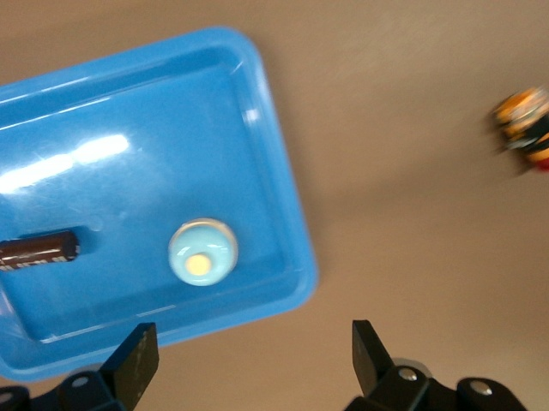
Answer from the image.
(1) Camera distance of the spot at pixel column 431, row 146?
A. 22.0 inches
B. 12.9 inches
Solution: B. 12.9 inches
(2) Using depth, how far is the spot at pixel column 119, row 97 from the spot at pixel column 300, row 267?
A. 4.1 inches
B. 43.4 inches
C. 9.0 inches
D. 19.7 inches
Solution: C. 9.0 inches
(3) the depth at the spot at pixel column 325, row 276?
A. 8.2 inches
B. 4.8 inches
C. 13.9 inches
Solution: C. 13.9 inches
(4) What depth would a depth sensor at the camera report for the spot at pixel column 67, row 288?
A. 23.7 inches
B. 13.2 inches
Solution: B. 13.2 inches
